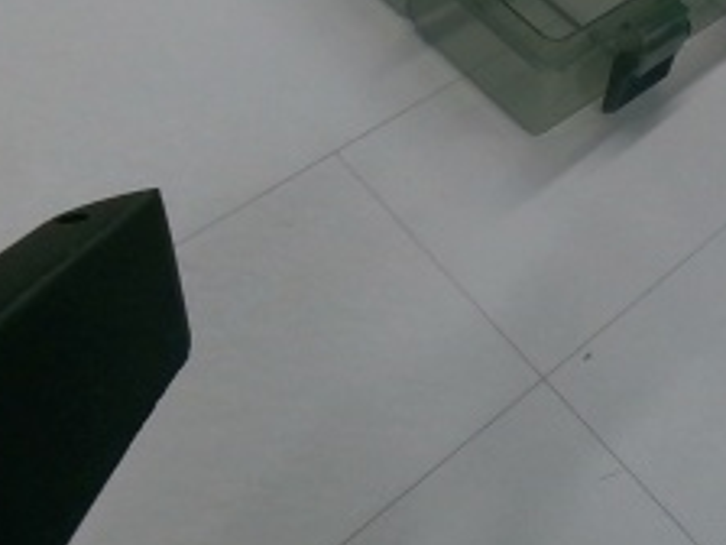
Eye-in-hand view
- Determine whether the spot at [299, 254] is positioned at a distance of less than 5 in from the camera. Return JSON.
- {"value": false}
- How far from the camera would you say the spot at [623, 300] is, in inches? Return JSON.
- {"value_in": 7.3}
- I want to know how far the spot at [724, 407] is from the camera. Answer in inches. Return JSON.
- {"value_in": 6.6}
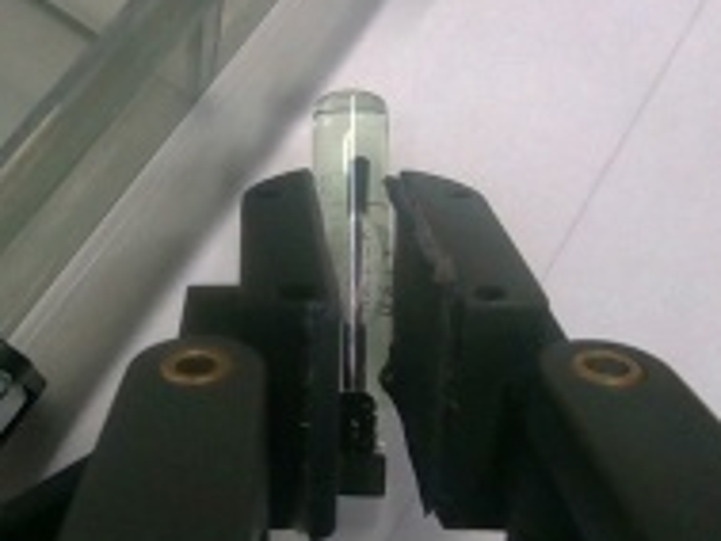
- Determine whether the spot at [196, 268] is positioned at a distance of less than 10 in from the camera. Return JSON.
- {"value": true}
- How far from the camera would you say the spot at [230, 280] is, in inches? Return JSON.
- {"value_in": 4.6}
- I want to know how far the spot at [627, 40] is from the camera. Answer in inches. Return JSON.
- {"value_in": 5.6}
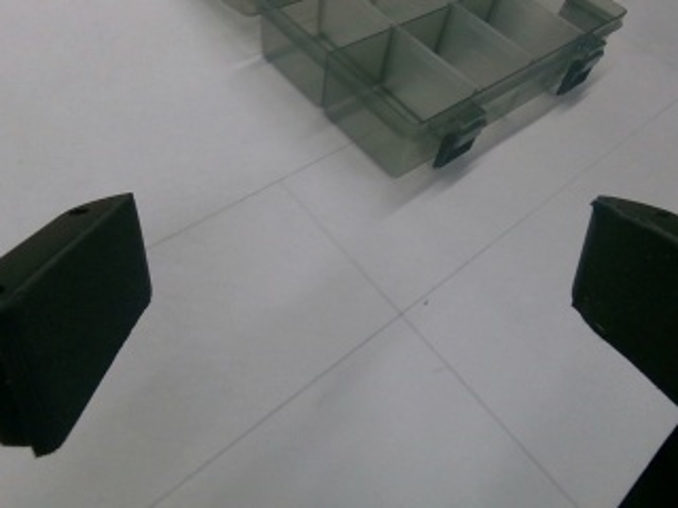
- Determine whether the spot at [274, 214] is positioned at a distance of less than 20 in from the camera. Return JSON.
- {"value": true}
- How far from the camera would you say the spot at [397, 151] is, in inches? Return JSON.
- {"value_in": 9.0}
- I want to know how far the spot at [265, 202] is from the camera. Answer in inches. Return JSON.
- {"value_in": 9.1}
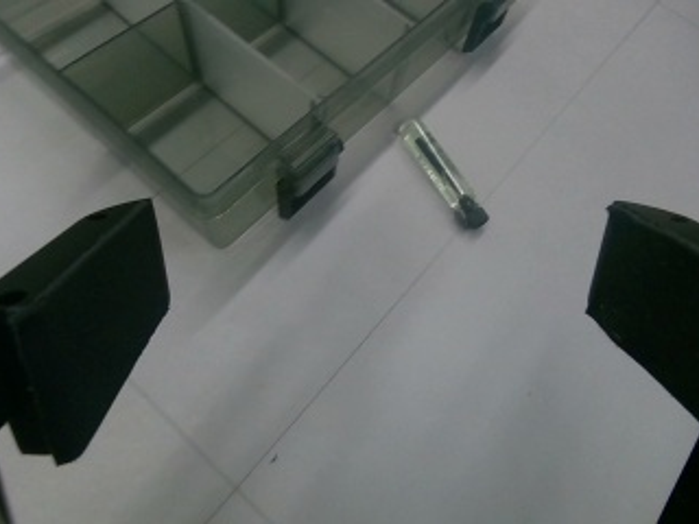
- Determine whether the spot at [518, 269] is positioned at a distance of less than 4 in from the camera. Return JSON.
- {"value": false}
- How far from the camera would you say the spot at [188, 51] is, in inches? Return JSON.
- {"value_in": 7.1}
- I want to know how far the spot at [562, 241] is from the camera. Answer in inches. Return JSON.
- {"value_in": 7.4}
